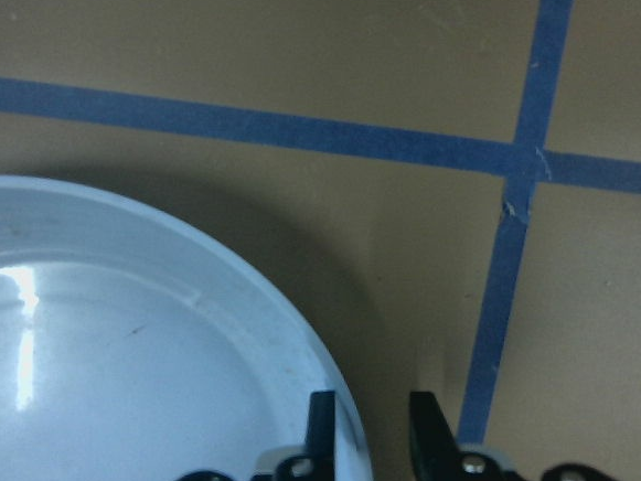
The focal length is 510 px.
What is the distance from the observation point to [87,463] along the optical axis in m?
0.171

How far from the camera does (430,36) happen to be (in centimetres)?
14.9

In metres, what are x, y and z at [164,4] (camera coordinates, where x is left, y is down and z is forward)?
(0.044, -0.067, 0.147)

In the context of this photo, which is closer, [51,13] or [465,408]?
[51,13]

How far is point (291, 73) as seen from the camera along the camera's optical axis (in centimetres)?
15.1

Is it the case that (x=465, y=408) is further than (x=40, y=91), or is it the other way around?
(x=465, y=408)

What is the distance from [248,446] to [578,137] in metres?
0.144

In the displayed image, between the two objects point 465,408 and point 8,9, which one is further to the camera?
point 465,408

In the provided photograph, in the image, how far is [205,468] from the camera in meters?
0.171

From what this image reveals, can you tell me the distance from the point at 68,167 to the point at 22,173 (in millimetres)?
14

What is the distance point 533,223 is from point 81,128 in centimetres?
14.1

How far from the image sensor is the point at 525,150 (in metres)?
0.156

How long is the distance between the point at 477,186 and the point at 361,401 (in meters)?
0.080

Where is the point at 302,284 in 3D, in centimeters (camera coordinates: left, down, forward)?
(0.6, 1.4, 16.4)

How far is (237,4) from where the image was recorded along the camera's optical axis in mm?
147

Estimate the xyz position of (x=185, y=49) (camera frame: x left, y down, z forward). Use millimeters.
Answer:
(39, -56, 150)

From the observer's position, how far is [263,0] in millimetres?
147

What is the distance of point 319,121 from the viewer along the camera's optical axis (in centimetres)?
15.4

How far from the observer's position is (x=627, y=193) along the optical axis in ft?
0.519

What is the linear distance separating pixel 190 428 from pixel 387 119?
117mm

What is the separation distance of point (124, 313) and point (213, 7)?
9.7cm
